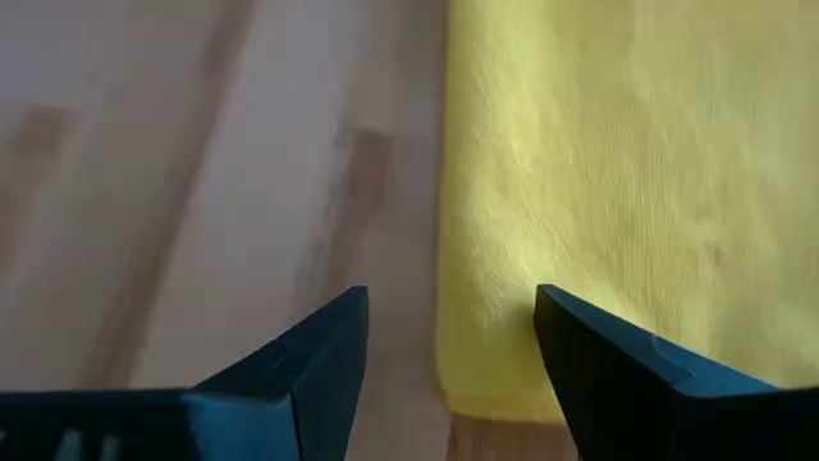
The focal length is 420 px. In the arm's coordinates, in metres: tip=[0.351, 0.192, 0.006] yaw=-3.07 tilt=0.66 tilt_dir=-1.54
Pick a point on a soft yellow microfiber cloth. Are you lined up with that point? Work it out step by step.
Soft yellow microfiber cloth: at (630, 191)
Where the gripper would land, going straight down: (448, 306)
Error right in the image: about 0.060 m
Error up in the image: about 0.038 m
Image right, in the arm's axes = (cos(yaw), sin(yaw)) = (cos(-3.07), sin(-3.07)) = (-0.997, -0.072)
Image up, in the arm's axes = (-sin(yaw), cos(yaw)) = (0.072, -0.997)
Move = error right * image right + error up * image up = 0.060 * (-0.997, -0.072) + 0.038 * (0.072, -0.997) = (-0.057, -0.042) m
Target = tip + move = (0.351, 0.192) + (-0.057, -0.042) = (0.294, 0.150) m
Length of the move = sqrt((-0.057)^2 + (-0.042)^2) = 0.071 m
Lined up (within 0.02 m)? 0.071 >= 0.02, so no
